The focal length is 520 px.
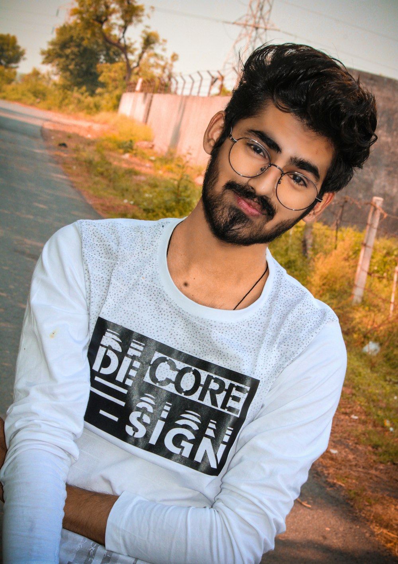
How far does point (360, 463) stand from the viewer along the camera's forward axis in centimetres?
390

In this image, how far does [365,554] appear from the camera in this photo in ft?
9.80

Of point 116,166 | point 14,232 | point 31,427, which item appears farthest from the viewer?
point 116,166

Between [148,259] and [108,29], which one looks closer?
[148,259]

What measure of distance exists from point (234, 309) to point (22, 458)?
0.79 m

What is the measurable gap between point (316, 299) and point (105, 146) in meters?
18.4

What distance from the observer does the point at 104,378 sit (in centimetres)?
166

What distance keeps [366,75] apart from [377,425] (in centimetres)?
1134

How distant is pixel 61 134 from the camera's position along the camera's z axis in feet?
63.6

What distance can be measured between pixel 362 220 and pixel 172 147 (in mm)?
9176

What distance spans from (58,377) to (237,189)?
849 mm

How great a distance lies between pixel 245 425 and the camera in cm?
164

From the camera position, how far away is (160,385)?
1624 mm

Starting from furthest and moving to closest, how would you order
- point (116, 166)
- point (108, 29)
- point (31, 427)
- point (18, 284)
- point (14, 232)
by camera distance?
point (108, 29) → point (116, 166) → point (14, 232) → point (18, 284) → point (31, 427)

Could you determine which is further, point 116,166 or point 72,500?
point 116,166

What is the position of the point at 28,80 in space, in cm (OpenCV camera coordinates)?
(-1582, -1873, 4875)

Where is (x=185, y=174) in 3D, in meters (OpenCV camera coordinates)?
(-0.33, -2.62, 12.79)

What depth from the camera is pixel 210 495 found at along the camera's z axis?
161 cm

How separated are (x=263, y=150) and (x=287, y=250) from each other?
7035 mm

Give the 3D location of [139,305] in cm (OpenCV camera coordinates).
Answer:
(-19, 8, 167)

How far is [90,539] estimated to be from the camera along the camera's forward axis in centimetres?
151

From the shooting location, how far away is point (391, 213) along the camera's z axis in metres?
14.6

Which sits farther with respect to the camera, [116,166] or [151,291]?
[116,166]
